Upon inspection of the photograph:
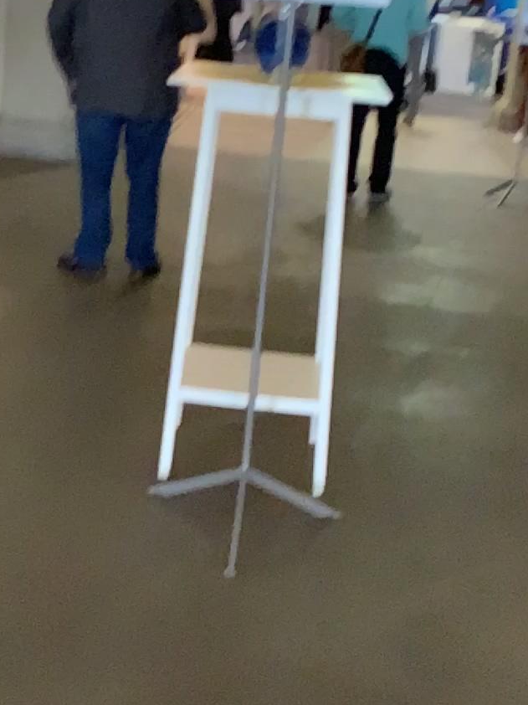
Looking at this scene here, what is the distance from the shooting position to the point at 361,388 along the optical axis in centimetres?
494

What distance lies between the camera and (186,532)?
3.57m

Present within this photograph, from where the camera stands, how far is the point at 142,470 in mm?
3970

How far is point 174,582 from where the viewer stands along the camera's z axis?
10.8 ft

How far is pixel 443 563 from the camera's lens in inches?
141

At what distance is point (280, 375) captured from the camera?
4.14 m
